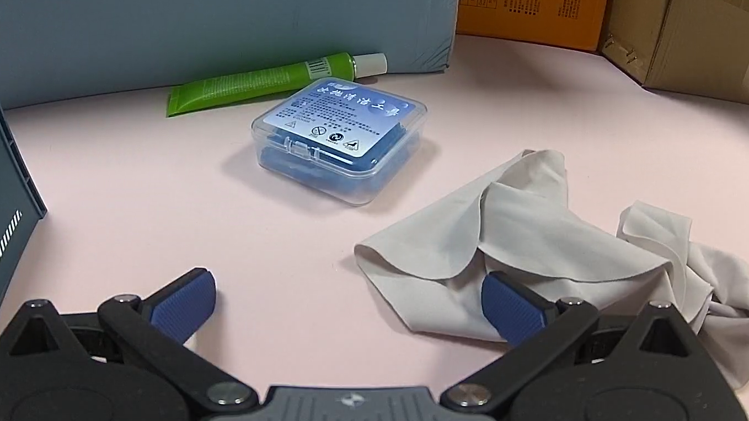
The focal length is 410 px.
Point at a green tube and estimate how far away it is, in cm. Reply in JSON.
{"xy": [266, 80], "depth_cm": 27.2}
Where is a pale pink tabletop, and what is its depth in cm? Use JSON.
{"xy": [134, 162], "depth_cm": 21.7}
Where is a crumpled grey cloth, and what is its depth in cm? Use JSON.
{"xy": [536, 244], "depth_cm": 14.1}
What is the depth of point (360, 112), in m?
0.209
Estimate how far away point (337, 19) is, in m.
0.276
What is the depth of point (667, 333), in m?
0.068
